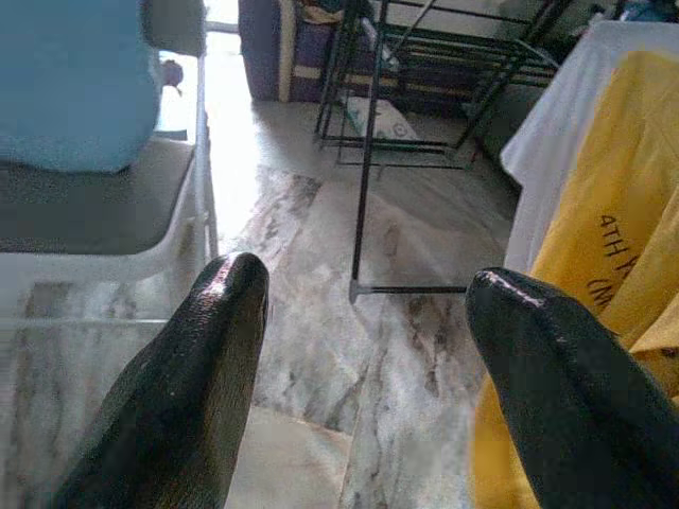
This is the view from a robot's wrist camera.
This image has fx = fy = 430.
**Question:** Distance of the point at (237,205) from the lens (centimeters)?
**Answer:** 129.2 centimeters.

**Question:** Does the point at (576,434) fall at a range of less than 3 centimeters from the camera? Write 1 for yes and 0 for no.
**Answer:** 0

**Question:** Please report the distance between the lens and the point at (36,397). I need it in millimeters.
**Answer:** 778 millimeters.

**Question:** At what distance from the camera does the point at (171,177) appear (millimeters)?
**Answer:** 686 millimeters.

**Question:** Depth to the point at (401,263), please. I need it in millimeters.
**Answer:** 1206 millimeters.

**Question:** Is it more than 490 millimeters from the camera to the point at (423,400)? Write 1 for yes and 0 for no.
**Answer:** 1

